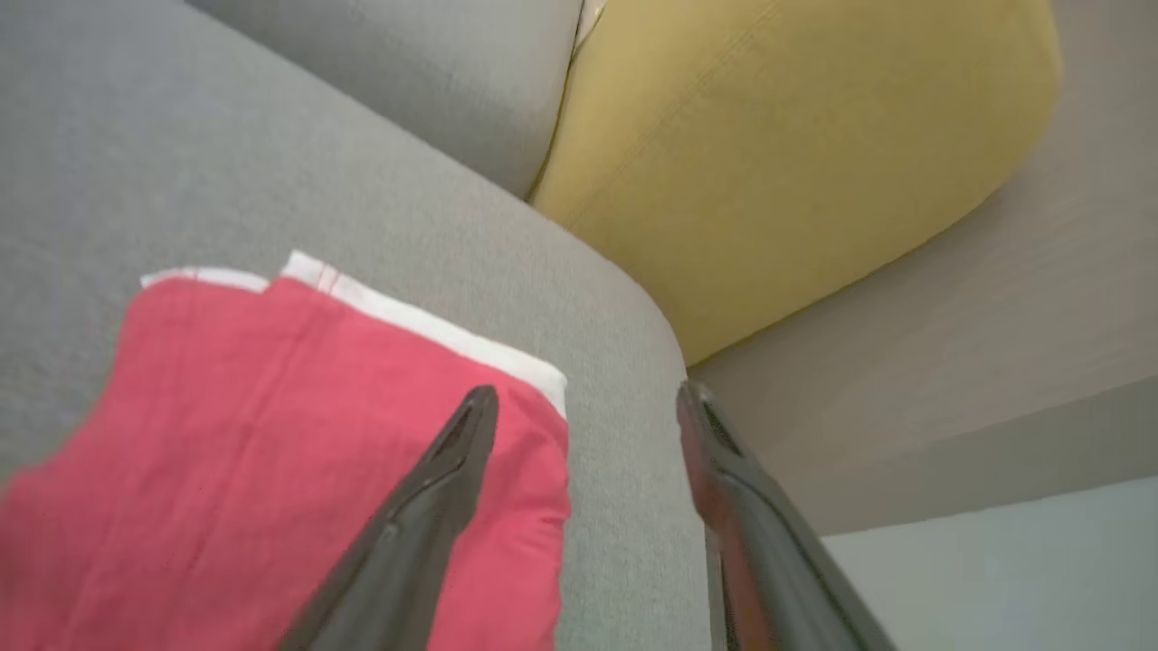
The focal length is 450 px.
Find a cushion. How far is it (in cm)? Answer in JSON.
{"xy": [769, 136], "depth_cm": 33.9}
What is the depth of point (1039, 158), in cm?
36.7
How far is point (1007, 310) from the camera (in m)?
0.353
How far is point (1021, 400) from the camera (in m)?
0.325
